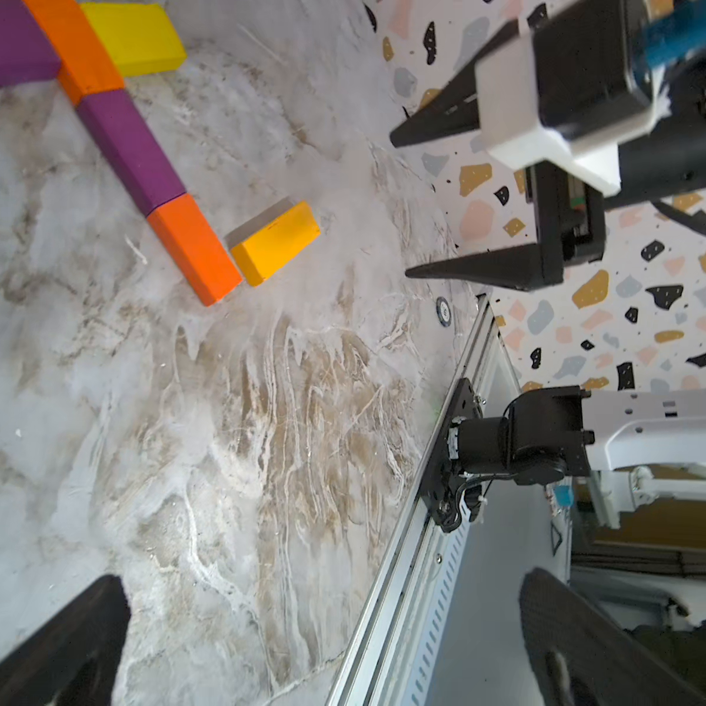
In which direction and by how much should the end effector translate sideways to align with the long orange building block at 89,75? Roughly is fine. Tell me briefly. 125 mm left.
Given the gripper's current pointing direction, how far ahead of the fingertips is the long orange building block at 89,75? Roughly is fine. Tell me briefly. Still 194 mm.
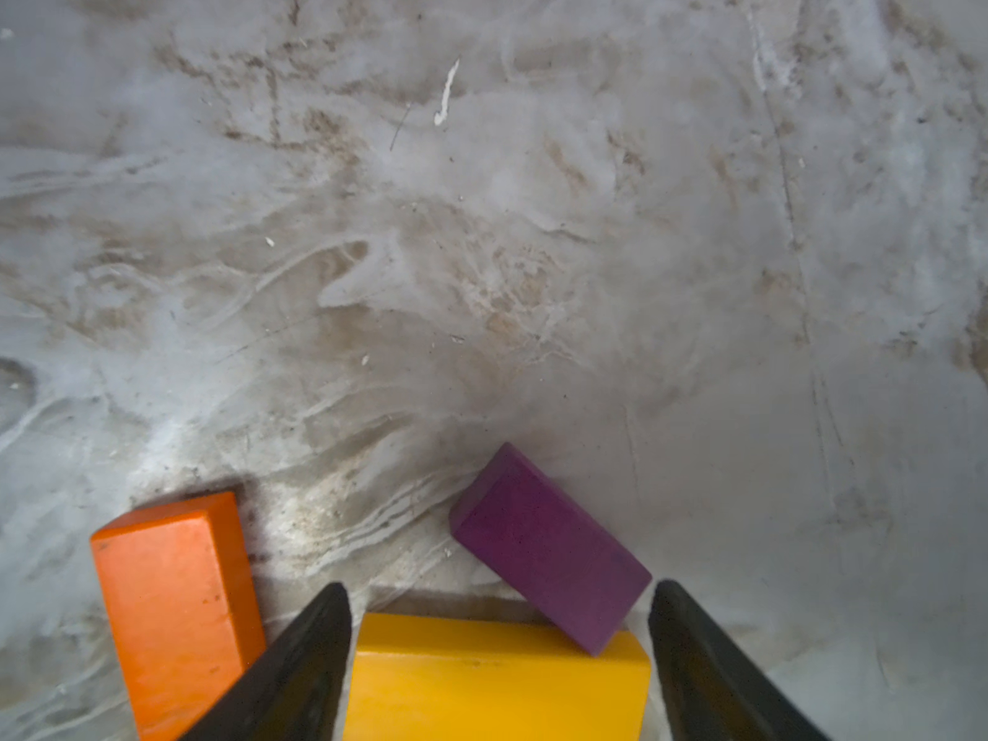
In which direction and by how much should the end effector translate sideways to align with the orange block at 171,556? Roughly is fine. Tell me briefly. 86 mm left.
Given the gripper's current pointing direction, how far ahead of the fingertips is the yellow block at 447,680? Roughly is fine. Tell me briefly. Still 7 mm.
